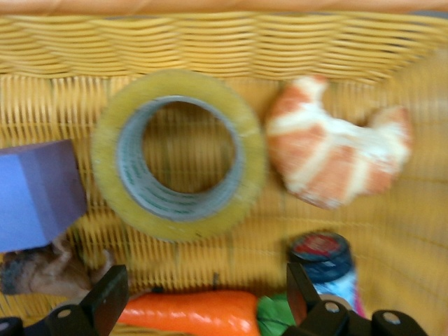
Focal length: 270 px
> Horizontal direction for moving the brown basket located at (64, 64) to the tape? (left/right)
Right.
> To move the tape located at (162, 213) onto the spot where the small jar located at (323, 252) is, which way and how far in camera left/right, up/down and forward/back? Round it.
Right by 12 cm, then down by 3 cm, then forward by 2 cm.
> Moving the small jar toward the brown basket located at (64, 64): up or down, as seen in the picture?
Up.
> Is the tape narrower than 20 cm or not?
Yes.
